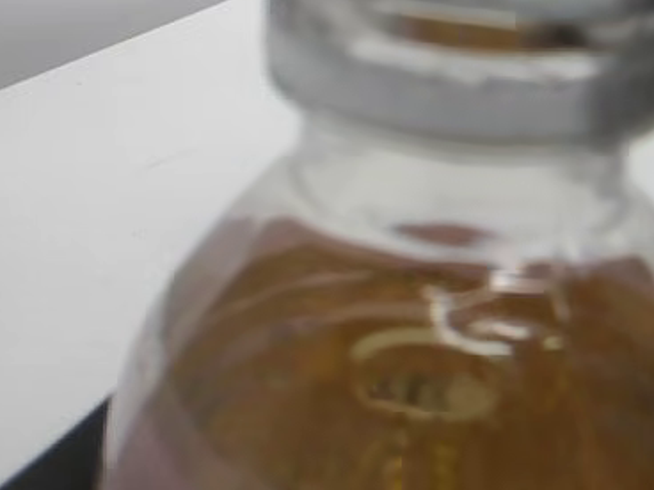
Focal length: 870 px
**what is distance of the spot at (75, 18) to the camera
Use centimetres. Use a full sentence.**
The spot at (75, 18) lies at roughly 59.3 cm from the camera.

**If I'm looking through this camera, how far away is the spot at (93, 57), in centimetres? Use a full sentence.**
The spot at (93, 57) has a depth from the camera of 50.7 cm.

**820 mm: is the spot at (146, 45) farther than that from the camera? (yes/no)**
No

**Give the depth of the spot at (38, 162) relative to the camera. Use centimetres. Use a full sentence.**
In this image, the depth of the spot at (38, 162) is roughly 38.9 cm.

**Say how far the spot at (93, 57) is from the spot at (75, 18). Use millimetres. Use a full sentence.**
The 3D distance between the spot at (93, 57) and the spot at (75, 18) comes to 103 mm.

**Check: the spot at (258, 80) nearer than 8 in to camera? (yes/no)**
No

